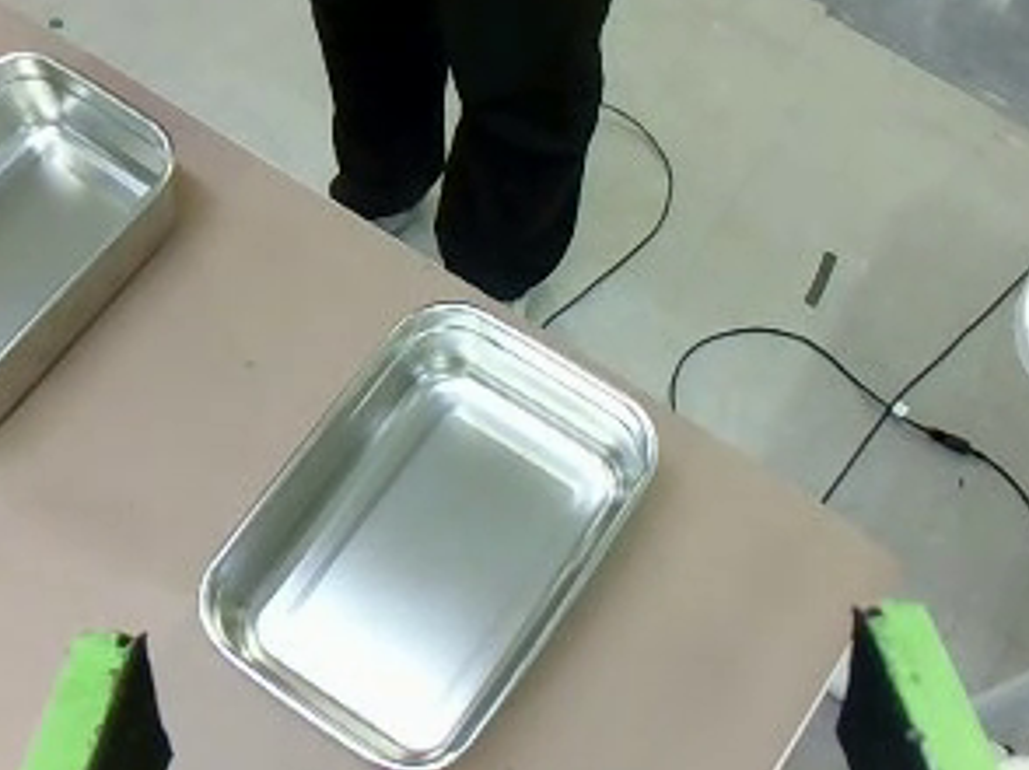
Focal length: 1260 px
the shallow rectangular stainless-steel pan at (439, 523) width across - 13.2 centimeters
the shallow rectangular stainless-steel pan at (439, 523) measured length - 18.9 centimeters
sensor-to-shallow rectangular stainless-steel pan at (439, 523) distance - 56.2 centimeters
